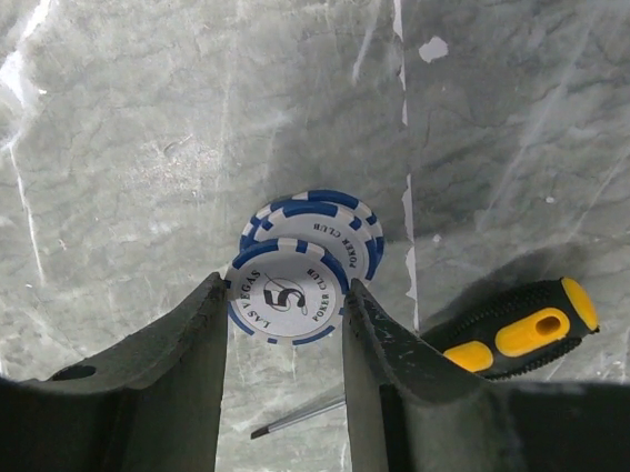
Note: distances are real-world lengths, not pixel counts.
* **straight-line distance pixel <279, 49> to pixel <282, 29>:** 0.2 inches
* **straight-line distance pixel <261, 348> to pixel <380, 360>:** 4.7 inches
* **straight-line distance pixel <150, 275> to pixel <10, 307>:** 2.6 inches
* **pixel <282, 29> observed depth:** 5.0 inches
* **pixel <150, 275> depth value:** 7.1 inches
